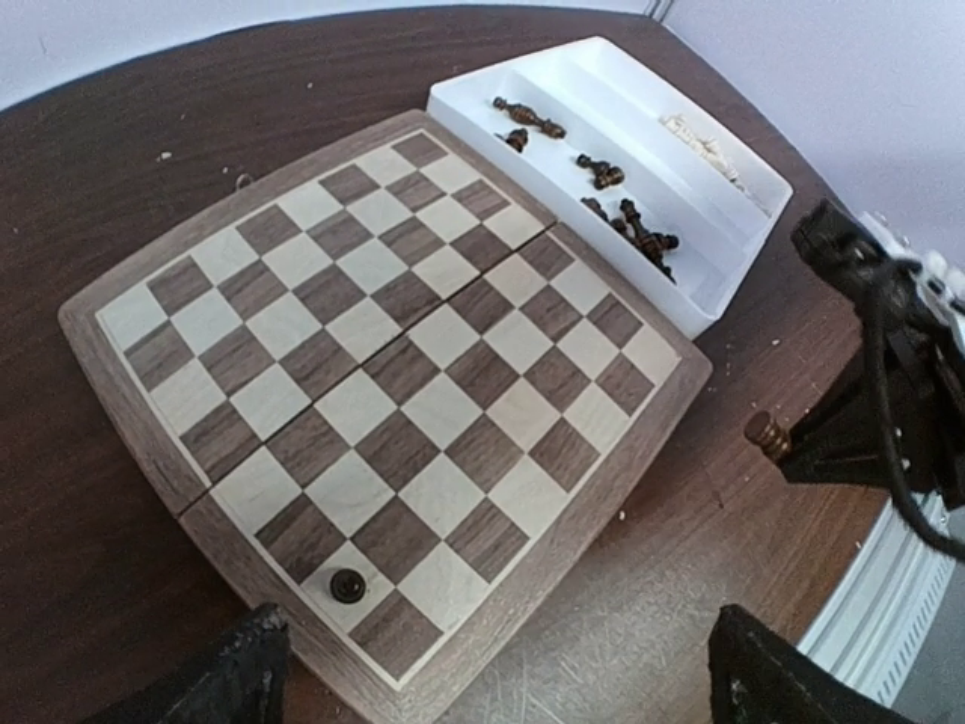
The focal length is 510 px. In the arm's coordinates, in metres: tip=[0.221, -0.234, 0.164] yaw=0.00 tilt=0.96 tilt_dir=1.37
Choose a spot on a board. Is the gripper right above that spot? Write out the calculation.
Board: at (373, 370)
Spot straight below the gripper: (421, 635)
Offset right in the picture ≈ -0.032 m
Offset up in the picture ≈ 0.124 m
Picture right, in the arm's axes = (cos(yaw), sin(yaw)) = (cos(0.00), sin(0.00)) = (1.000, 0.000)
Picture up, in the arm's axes = (-sin(yaw), cos(yaw)) = (0.000, 1.000)
Move = offset right × picture right + offset up × picture up = -0.032 × (1.000, 0.000) + 0.124 × (0.000, 1.000) = (-0.032, 0.124) m
New position = tip + move = (0.221, -0.234) + (-0.032, 0.124) = (0.189, -0.110) m
Length of the move = √((-0.032)² + 0.124²) = 0.128 m
Lined up (within 0.02 m)? 0.128 ≥ 0.02, so no
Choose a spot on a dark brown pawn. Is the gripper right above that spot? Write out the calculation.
Dark brown pawn: at (520, 113)
Spot straight below the gripper: (421, 635)
Offset right in the picture ≈ 0.052 m
Offset up in the picture ≈ 0.389 m
Picture right, in the arm's axes = (cos(yaw), sin(yaw)) = (cos(0.00), sin(0.00)) = (1.000, 0.000)
Picture up, in the arm's axes = (-sin(yaw), cos(yaw)) = (0.000, 1.000)
Move = offset right × picture right + offset up × picture up = 0.052 × (1.000, 0.000) + 0.389 × (0.000, 1.000) = (0.052, 0.389) m
New position = tip + move = (0.221, -0.234) + (0.052, 0.389) = (0.273, 0.155) m
Length of the move = √(0.052² + 0.389²) = 0.392 m
Lined up (within 0.02 m)? 0.392 ≥ 0.02, so no
